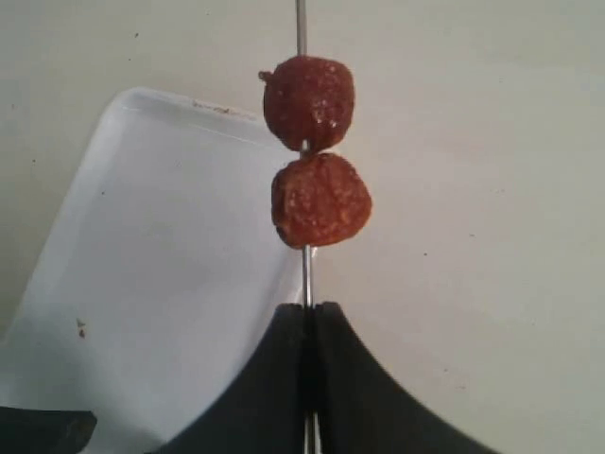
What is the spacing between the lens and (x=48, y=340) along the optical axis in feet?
0.976

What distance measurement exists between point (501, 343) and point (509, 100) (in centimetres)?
10.0

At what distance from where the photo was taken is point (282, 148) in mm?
247

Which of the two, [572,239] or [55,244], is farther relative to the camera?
[55,244]

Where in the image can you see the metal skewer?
(302, 24)

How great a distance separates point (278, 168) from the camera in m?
0.245

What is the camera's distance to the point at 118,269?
0.283m

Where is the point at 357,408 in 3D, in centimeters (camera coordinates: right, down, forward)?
(0.9, 3.1, 7.2)

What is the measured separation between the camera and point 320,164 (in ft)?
0.360

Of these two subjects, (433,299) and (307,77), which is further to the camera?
(433,299)

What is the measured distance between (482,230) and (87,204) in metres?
0.247

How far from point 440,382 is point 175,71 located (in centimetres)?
24.5

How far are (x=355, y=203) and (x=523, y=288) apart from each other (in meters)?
0.104

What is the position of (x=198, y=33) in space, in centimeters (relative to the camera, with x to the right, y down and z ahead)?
(-6.8, -11.5, 30.8)

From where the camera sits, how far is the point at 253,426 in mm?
68

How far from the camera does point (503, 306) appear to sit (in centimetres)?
17.9

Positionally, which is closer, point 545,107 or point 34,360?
point 545,107

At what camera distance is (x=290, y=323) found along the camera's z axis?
0.104m
